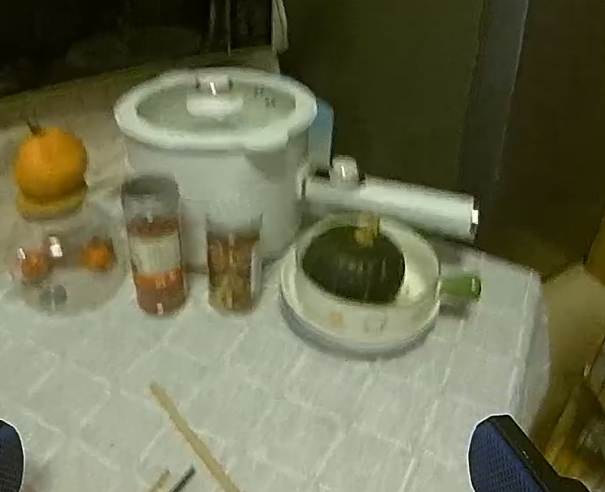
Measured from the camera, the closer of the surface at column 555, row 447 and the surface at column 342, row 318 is the surface at column 342, row 318.
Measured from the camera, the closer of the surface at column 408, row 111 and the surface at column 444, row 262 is the surface at column 444, row 262.
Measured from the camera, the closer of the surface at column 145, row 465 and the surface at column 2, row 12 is the surface at column 145, row 465.
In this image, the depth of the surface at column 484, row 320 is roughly 0.60 m.
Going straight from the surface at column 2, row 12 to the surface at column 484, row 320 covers 0.69 m.
